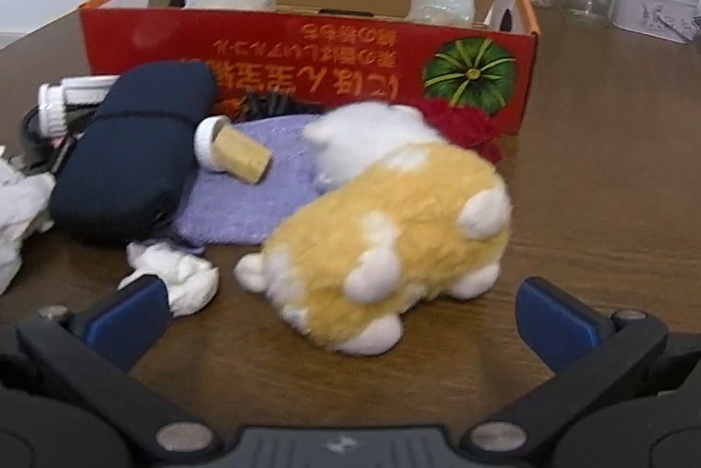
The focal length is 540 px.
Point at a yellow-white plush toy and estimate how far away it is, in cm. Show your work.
Pixel: (420, 226)
Endpoints: (283, 319), (501, 181)
Span in the image = √((501 - 283)² + (319 - 181)²) = 258 px
Actual span ≈ 9.7 cm
Depth = focal length · actual span / span in the image = 540 · 9.7 / 258 = 20.3 cm
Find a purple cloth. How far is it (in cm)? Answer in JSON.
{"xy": [225, 210], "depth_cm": 26.7}
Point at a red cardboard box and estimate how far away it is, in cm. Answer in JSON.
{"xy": [336, 42], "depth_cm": 33.5}
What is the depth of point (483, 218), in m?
0.193
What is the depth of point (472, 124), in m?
0.276
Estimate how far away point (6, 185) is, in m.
0.258
